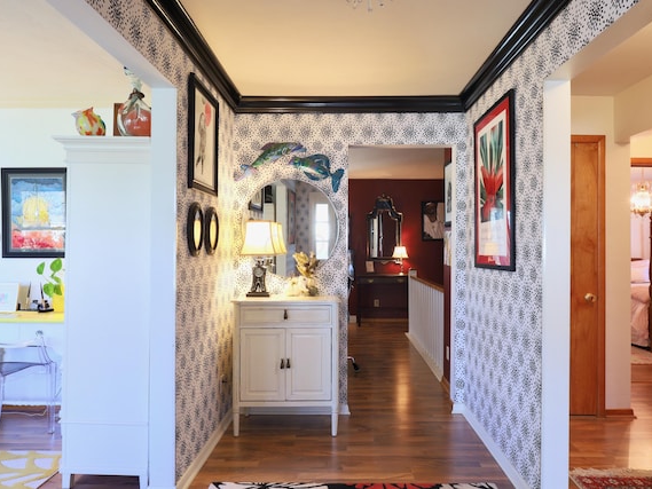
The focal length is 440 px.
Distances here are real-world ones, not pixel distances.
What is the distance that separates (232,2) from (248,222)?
159cm

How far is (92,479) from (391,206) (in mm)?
6293

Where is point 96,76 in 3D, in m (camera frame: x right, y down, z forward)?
(-1.66, -1.22, 3.22)

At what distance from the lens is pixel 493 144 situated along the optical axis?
291 cm

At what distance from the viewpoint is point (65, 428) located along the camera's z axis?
2.48m

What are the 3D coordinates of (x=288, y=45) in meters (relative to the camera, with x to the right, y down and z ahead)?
(-0.23, -1.23, 2.71)

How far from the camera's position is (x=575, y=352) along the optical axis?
356 centimetres

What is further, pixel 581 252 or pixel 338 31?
pixel 581 252

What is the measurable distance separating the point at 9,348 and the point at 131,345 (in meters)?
1.95

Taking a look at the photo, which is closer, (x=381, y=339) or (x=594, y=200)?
(x=594, y=200)

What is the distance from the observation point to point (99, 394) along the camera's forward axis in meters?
2.47

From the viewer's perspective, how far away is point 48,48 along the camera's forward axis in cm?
278

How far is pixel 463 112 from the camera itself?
3.66m

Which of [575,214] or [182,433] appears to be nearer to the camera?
[182,433]

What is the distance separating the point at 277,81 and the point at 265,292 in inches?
63.4

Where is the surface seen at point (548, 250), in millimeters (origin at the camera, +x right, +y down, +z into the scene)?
(1108, 28, 2156)

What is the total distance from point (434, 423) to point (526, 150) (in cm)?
217

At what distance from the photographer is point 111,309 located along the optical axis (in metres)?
2.47

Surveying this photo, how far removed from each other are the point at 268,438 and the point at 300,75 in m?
2.63

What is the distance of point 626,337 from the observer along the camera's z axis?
3529 millimetres

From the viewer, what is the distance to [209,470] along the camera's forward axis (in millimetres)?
2708

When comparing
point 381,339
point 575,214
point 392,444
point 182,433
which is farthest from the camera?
point 381,339

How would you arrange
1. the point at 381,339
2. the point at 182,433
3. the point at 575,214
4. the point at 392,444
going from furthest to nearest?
the point at 381,339 → the point at 575,214 → the point at 392,444 → the point at 182,433
